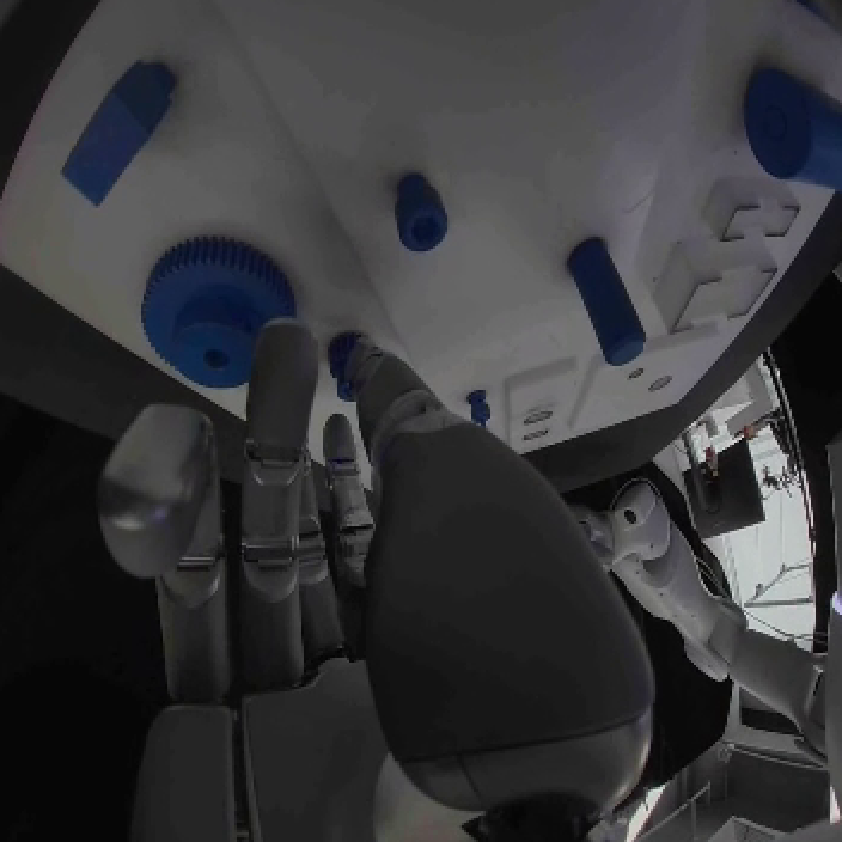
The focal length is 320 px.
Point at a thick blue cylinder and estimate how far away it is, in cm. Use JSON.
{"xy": [606, 300], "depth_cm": 9.3}
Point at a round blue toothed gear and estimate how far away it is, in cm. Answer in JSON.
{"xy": [209, 300], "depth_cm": 9.4}
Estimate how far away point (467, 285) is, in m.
0.114
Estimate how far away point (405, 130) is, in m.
0.063
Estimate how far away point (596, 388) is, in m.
0.220
